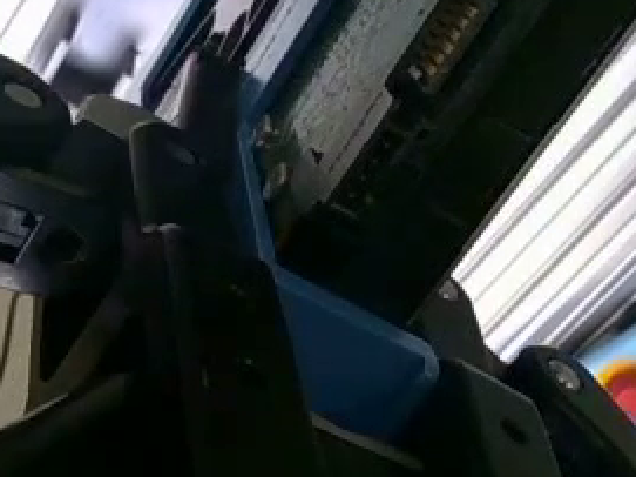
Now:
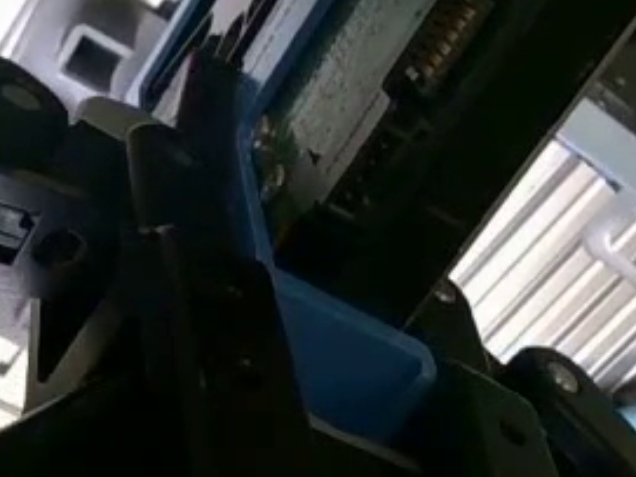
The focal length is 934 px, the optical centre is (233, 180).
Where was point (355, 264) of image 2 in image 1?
moved
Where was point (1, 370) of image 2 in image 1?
hidden
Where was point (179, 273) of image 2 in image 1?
on the gripper
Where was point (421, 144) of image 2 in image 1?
moved
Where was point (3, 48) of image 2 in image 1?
out of view
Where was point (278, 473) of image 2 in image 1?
on the gripper
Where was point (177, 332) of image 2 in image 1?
on the gripper
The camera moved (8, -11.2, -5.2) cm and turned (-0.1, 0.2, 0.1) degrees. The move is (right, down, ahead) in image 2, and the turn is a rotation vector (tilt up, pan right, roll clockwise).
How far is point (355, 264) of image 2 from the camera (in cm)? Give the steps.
Same point in image 1: it moved, so can't triangulate
Depth by eye ≈ 12.3 cm
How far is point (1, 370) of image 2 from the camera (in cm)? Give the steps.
Same point in image 1: hidden, so can't triangulate
Depth by eye ≈ 56.6 cm
